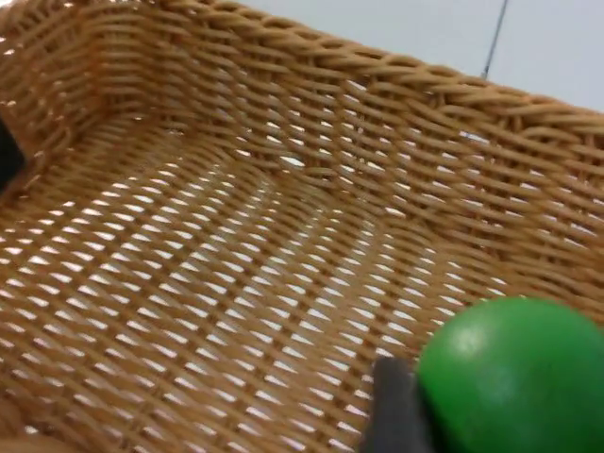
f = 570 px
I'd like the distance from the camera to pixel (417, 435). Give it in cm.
The camera is 8.3 cm from pixel (417, 435).
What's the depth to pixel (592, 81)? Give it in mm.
Looks like 372 mm.
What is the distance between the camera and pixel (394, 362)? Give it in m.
It's about 0.111 m away.
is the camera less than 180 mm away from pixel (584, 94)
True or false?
false
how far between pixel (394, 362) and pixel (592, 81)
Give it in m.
roughly 0.335 m
